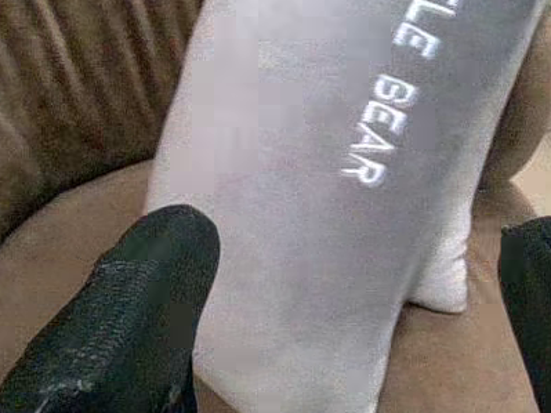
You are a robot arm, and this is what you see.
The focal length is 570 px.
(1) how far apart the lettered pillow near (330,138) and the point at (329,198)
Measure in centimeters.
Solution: 3.7 cm
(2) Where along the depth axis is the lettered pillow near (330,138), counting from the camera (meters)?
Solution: 0.346 m
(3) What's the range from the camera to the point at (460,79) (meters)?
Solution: 0.316 m
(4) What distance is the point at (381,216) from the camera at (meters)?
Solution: 0.349 m
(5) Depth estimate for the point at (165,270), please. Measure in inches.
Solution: 2.9 in
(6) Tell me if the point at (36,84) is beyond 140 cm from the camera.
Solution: no
